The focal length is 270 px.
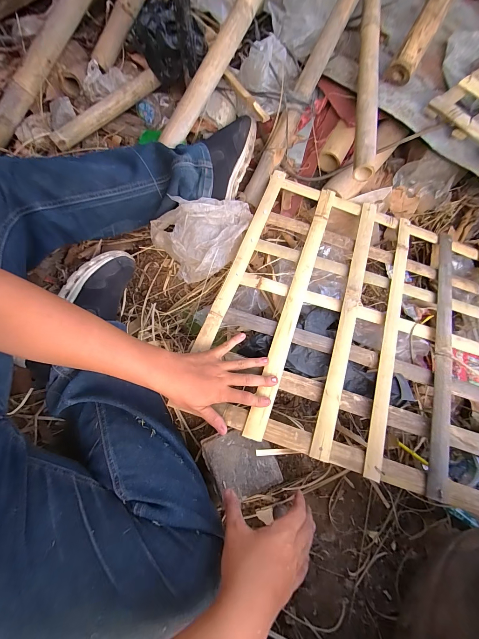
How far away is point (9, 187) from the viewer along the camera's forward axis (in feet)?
1.356

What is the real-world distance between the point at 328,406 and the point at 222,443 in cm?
17.3

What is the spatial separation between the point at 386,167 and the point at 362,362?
546mm

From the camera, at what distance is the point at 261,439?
38.9cm

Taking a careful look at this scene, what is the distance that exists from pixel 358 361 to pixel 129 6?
0.933 meters

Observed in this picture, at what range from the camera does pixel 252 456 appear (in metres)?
0.397

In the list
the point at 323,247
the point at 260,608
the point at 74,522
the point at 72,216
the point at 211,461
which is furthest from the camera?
the point at 323,247

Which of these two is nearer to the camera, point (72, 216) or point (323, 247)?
point (72, 216)

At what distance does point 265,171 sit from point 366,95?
249 millimetres

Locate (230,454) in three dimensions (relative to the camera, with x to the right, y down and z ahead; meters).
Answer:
(-0.013, 0.202, 0.399)

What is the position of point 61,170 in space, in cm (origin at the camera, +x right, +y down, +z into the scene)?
(-30.2, -25.2, 45.4)

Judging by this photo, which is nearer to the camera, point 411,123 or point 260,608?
point 260,608

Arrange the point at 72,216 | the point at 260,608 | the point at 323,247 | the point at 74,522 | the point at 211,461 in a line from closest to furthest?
the point at 260,608, the point at 74,522, the point at 211,461, the point at 72,216, the point at 323,247

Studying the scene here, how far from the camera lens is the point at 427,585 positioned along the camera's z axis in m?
0.289

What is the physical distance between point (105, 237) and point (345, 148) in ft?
1.918

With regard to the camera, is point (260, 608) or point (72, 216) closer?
point (260, 608)

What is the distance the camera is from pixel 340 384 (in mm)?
428

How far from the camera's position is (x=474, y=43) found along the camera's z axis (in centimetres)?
66.7

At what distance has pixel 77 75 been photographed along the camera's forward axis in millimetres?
613

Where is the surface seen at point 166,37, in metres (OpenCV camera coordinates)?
(-0.158, -0.607, 0.574)

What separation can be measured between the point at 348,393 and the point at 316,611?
31.5 centimetres

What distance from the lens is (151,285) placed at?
568 millimetres

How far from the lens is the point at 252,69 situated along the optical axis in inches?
23.08
